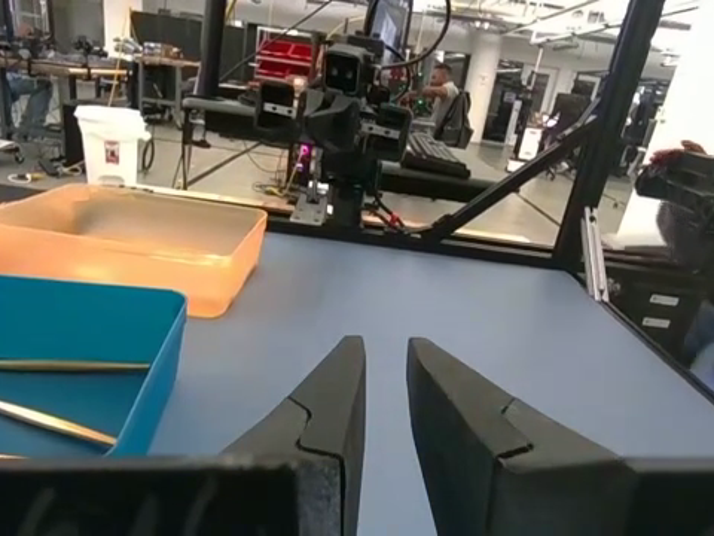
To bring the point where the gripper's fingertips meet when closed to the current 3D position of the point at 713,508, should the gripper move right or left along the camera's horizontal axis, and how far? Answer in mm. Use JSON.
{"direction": "right", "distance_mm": 20}

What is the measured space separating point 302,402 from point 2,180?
14.997 ft

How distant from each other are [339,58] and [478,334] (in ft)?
1.13

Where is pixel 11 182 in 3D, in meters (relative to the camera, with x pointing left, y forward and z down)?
(2.691, 3.644, -0.665)

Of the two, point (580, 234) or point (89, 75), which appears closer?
point (580, 234)

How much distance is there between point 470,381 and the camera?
81 millimetres

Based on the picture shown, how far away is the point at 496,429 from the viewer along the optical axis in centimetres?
6.5

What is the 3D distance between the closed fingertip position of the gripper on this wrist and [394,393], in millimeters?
307

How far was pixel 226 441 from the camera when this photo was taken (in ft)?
1.06

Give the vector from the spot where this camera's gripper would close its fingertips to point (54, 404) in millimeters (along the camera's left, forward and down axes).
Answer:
(218, 217, 75)

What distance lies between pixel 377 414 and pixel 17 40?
203.08 inches

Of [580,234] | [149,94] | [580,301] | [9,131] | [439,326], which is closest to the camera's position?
[439,326]

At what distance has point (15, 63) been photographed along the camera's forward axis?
4.03m

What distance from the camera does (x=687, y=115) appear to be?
12.396ft

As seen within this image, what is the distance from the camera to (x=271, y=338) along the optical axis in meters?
0.45

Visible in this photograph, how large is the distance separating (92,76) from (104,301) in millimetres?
4962

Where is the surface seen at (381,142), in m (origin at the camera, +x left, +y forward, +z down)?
(-0.028, 0.560, -0.145)

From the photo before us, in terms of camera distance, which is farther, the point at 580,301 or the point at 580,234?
the point at 580,234

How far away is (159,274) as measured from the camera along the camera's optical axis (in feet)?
1.54

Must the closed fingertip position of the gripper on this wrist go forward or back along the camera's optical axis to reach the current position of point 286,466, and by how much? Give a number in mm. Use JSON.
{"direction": "back", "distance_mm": 75}

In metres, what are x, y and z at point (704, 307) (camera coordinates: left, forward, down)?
(-0.582, 0.817, 0.066)

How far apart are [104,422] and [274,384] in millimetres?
126

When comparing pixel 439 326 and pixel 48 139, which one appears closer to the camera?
pixel 439 326

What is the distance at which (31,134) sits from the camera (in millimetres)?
4421

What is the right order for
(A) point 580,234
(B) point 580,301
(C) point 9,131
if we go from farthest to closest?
(C) point 9,131 > (A) point 580,234 > (B) point 580,301

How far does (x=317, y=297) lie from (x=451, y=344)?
0.16 metres

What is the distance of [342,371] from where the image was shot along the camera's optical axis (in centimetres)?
8.6
